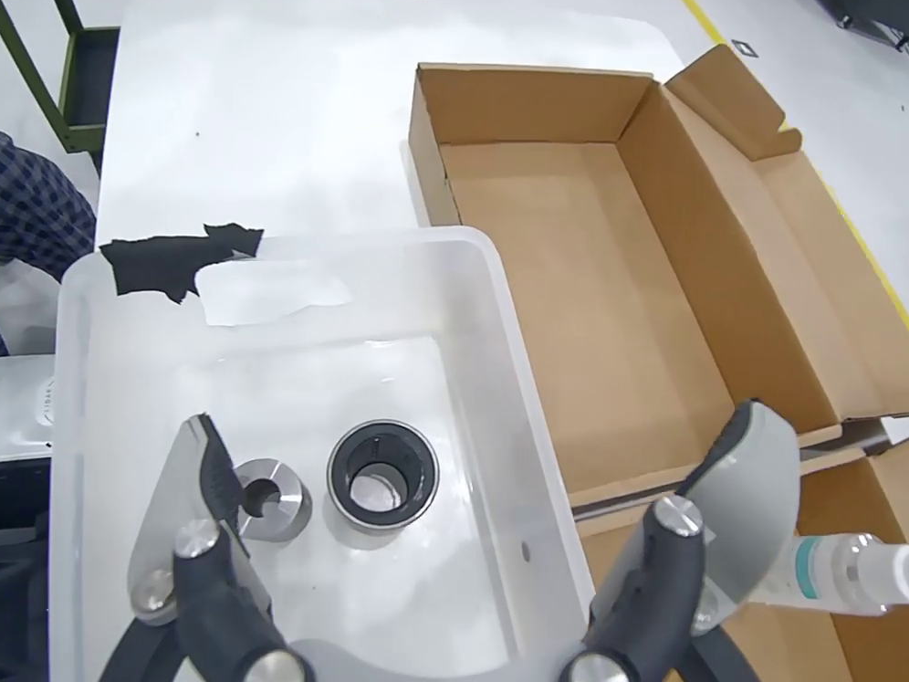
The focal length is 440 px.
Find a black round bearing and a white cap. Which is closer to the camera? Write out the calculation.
Black round bearing: at (388, 453), depth ≈ 22.7 cm
White cap: at (892, 573), depth ≈ 17.7 cm
Depths: 17.7 < 22.7
Closer: white cap
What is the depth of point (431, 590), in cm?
25.4
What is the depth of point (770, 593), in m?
0.24
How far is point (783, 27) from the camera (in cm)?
210.7
